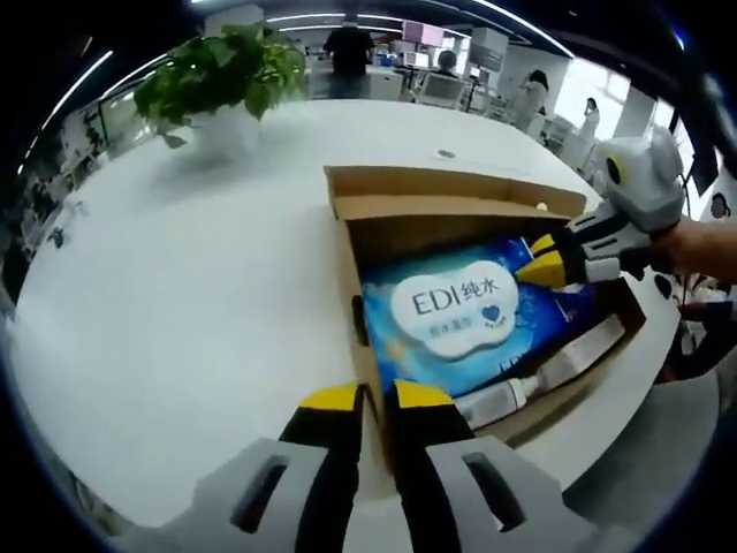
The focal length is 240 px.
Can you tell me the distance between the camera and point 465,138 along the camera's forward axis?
1.960ft

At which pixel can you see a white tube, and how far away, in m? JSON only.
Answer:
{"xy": [541, 376], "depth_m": 0.161}

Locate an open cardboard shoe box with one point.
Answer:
(351, 207)

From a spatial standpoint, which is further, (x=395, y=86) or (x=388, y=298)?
(x=395, y=86)

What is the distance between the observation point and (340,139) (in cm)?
47.6

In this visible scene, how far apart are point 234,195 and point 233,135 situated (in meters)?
0.16

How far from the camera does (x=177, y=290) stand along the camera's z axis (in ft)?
0.68

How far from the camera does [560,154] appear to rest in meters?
3.24

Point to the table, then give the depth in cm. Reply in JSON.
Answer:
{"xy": [173, 287], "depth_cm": 20.9}

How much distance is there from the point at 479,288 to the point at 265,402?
0.648 ft

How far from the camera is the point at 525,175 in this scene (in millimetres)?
500

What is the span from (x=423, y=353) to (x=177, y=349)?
22.6 centimetres

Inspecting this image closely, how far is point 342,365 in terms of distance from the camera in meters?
0.19

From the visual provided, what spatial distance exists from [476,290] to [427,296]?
42 millimetres

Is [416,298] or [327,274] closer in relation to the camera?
[416,298]

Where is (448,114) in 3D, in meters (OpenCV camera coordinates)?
(0.285, -0.642, 0.797)

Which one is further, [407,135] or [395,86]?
[395,86]

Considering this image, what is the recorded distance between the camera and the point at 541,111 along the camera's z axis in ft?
9.07

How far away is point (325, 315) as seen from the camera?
0.22 m

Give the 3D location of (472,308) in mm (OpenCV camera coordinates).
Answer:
(75, 26, 181)
